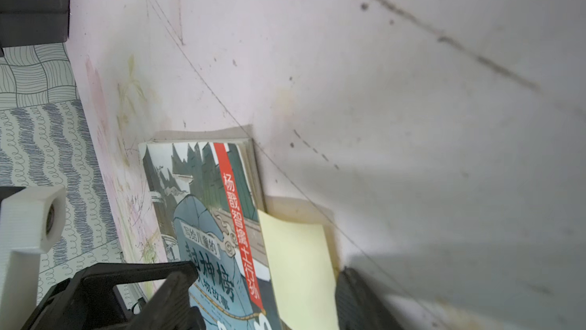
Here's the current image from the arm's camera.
[request] Lateral offset, tool tip to the pale yellow sticky note at column 303, row 282?
[reply] 19 millimetres to the right
[request] How deep is the pale yellow sticky note at column 303, row 282 relative to the fingertips, in the gripper's pointing direction?
[reply] 14 millimetres
